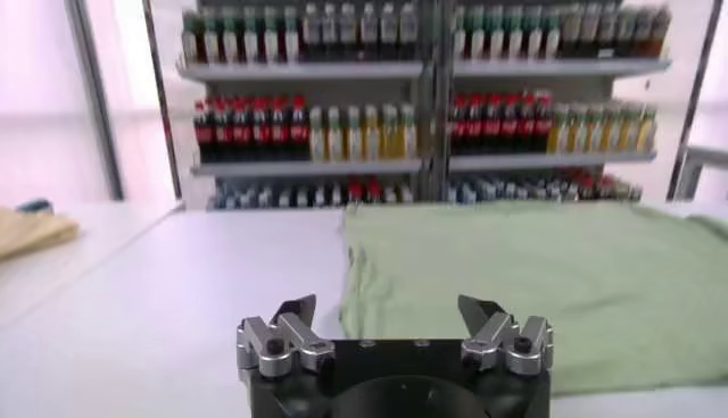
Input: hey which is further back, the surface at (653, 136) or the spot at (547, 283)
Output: The surface at (653, 136) is more distant.
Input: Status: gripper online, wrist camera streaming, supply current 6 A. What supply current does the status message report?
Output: The status message reports a supply current of 6 A.
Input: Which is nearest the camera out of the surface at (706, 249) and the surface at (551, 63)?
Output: The nearer one is the surface at (706, 249).
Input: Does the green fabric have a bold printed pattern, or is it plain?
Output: The green fabric is plain, with no bold print.
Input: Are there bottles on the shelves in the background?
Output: Yes, the shelves in the background hold rows of bottles.
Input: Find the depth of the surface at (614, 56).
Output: 1.47 m from the camera.
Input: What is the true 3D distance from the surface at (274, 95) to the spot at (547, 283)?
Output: That's roughly 1.51 m.
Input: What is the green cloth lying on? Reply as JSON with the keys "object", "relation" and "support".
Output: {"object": "green cloth", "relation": "on", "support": "white table"}
